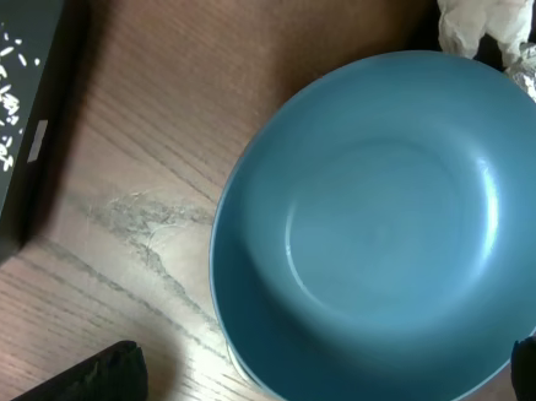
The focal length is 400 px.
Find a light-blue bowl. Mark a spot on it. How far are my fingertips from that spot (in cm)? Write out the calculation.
Where the fingertips would meet: pixel (321, 362), depth ≈ 9.5 cm
Light-blue bowl: pixel (394, 221), depth ≈ 25.4 cm
Forward = object depth - fingertip depth = 25.4 - 9.5 = 15.9 cm
Right of the fingertips ≈ 4.5 cm
Down from the fingertips ≈ -3.4 cm
Straight-line distance = sqrt(forward^2 + right^2 + down^2) = sqrt(15.9^2 + 4.5^2 + (-3.4)^2) = 16.9 cm
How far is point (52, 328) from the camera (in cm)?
24.6
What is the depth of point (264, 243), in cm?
23.0
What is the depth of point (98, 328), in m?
0.25
